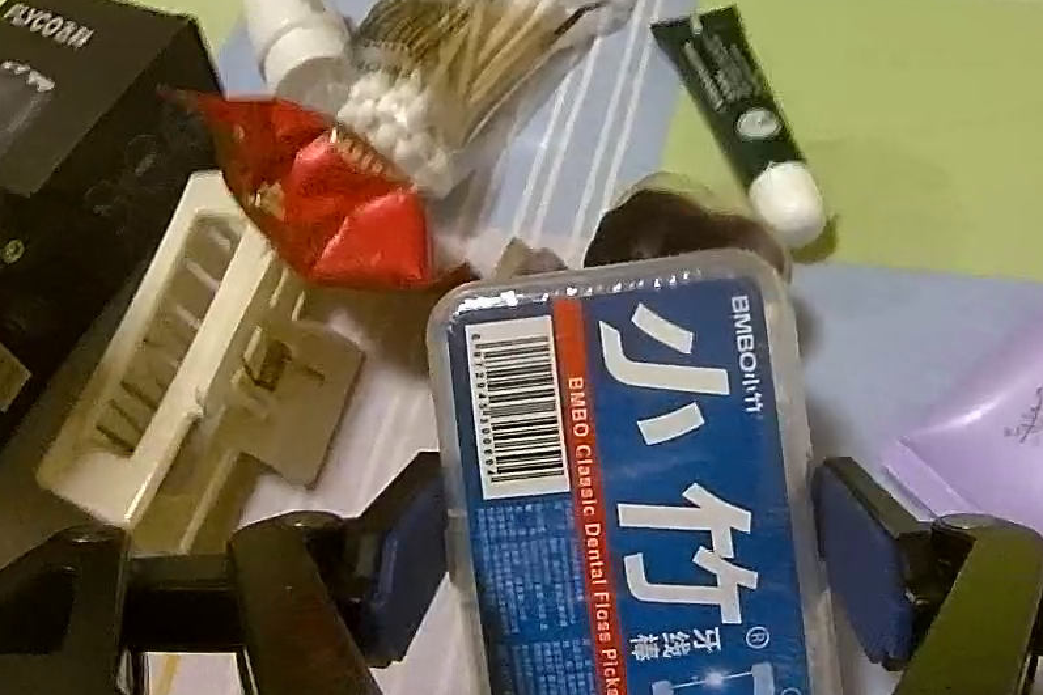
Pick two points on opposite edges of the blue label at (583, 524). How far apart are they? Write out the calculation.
Real span ≈ 4.3 cm
Opposite edges: (470, 538), (788, 501)
Span in pixels = sqrt((788 - 470)^2 + (538 - 501)^2) = 320 px
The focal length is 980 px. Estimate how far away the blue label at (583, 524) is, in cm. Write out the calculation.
Distance from the camera = focal length * real span / span in pixels = 980 * 4.3 / 320 = 13.2 cm
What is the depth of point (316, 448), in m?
0.198
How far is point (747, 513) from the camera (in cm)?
12.6
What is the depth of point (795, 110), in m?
0.245
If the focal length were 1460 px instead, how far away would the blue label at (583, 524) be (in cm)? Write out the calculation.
Distance from the camera = focal length * real span / span in pixels = 1460 * 4.3 / 320 = 19.6 cm
